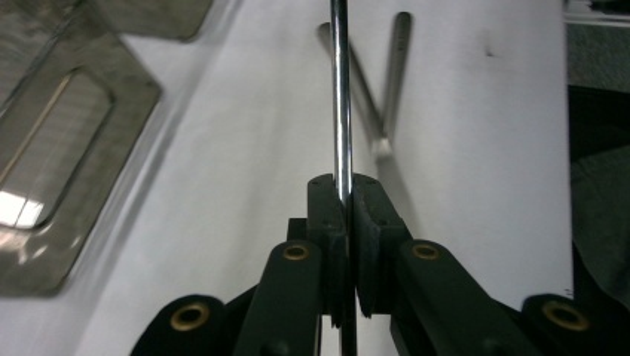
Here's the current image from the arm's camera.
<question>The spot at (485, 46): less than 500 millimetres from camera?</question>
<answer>Yes.</answer>
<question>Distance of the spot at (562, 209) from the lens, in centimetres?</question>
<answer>Approx. 16.7 centimetres.</answer>
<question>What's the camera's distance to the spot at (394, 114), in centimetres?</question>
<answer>Approx. 19.9 centimetres.</answer>
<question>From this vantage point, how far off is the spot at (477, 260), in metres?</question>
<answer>Approx. 0.163 metres.</answer>
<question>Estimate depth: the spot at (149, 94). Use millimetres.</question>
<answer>Approx. 213 millimetres.</answer>
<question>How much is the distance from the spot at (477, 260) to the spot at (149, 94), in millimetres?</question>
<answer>Approx. 222 millimetres.</answer>
